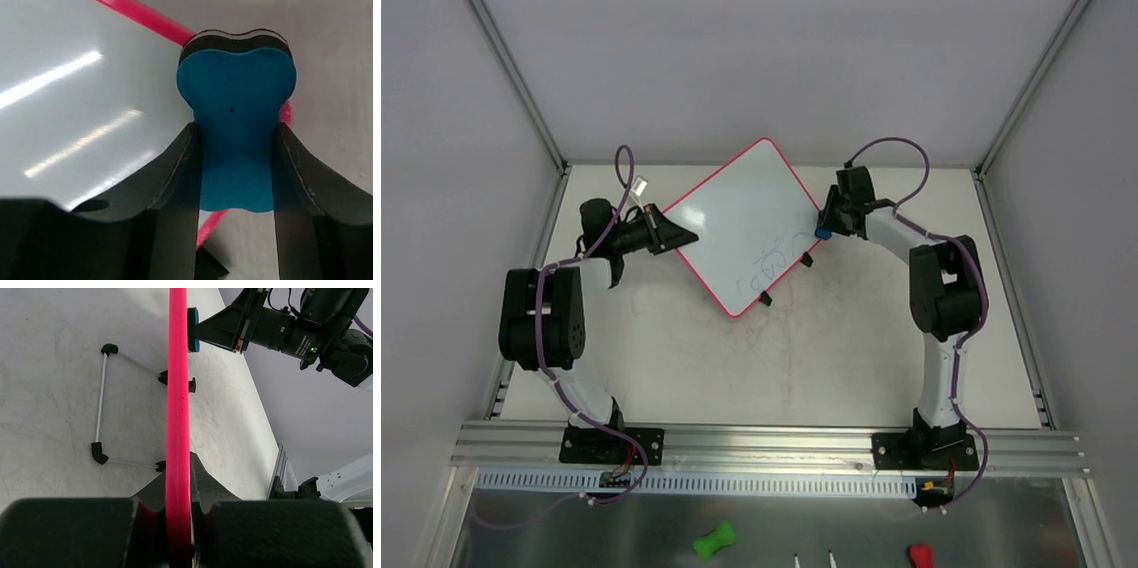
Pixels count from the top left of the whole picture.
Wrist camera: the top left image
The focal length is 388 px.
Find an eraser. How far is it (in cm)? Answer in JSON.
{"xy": [235, 97], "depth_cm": 13.4}
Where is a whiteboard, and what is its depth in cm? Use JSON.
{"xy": [21, 82], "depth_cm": 25.0}
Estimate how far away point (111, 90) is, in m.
0.229
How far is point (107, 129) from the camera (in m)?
0.234
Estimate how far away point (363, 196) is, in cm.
8.2
